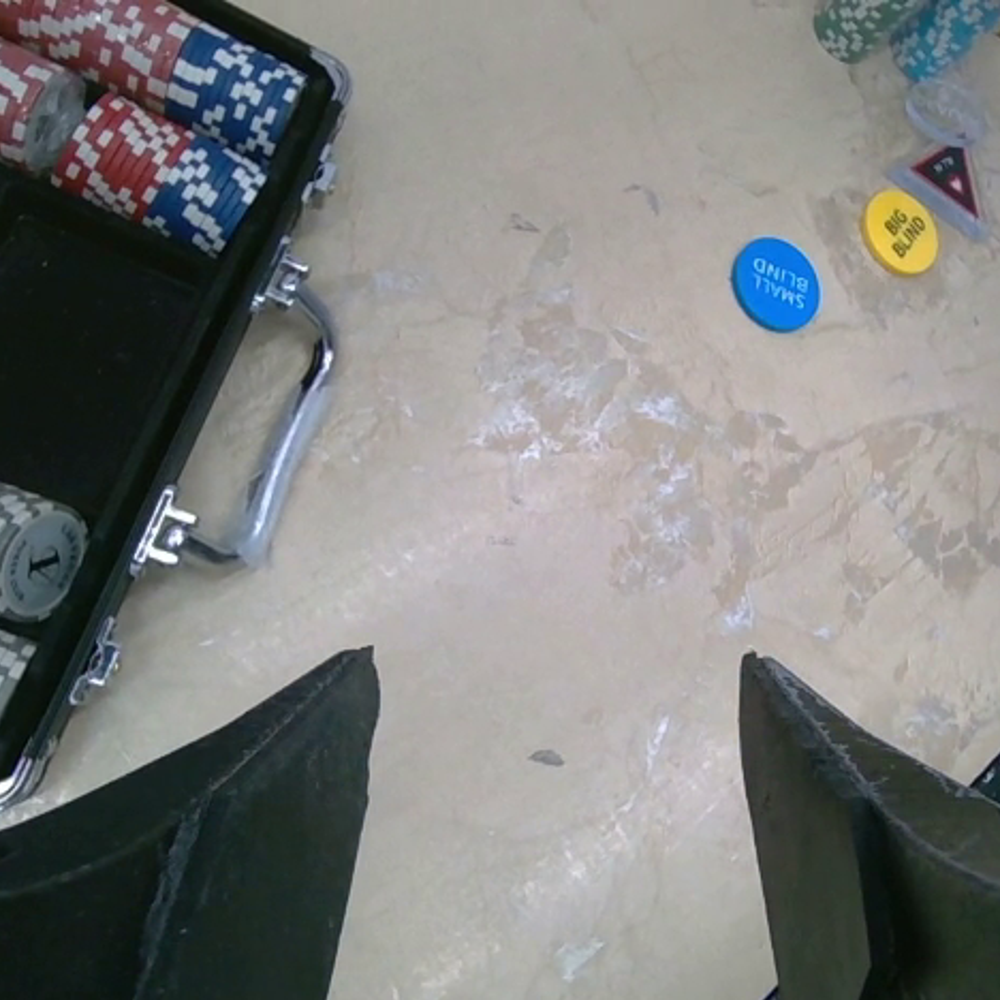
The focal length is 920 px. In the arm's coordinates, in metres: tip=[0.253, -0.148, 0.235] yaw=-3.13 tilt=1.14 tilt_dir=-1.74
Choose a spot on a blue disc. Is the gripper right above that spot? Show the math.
Blue disc: at (770, 276)
Spot straight below the gripper: (361, 727)
Gap right in the picture: about 0.187 m
Gap up in the picture: about 0.226 m
Picture right, in the arm's axes = (cos(yaw), sin(yaw)) = (cos(-3.13), sin(-3.13)) = (-1.000, -0.012)
Picture up, in the arm's axes = (-sin(yaw), cos(yaw)) = (0.012, -1.000)
Move = gap right * picture right + gap up * picture up = 0.187 * (-1.000, -0.012) + 0.226 * (0.012, -1.000) = (-0.184, -0.228) m
New position = tip + move = (0.253, -0.148) + (-0.184, -0.228) = (0.069, -0.376) m
Distance to move = sqrt((-0.184)^2 + (-0.228)^2) = 0.293 m
Lined up (within 0.02 m)? 0.293 >= 0.02, so no
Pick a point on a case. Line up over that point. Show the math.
Case: at (48, 385)
Spot straight below the gripper: (361, 727)
Gap right in the picture: about -0.120 m
Gap up in the picture: about 0.114 m
Picture right, in the arm's axes = (cos(yaw), sin(yaw)) = (cos(-3.13), sin(-3.13)) = (-1.000, -0.012)
Picture up, in the arm's axes = (-sin(yaw), cos(yaw)) = (0.012, -1.000)
Move = gap right * picture right + gap up * picture up = -0.120 * (-1.000, -0.012) + 0.114 * (0.012, -1.000) = (0.121, -0.113) m
New position = tip + move = (0.253, -0.148) + (0.121, -0.113) = (0.374, -0.261) m
Distance to move = sqrt(0.121^2 + (-0.113)^2) = 0.166 m
Already lined up (within 0.02 m)? 0.166 >= 0.02, so no
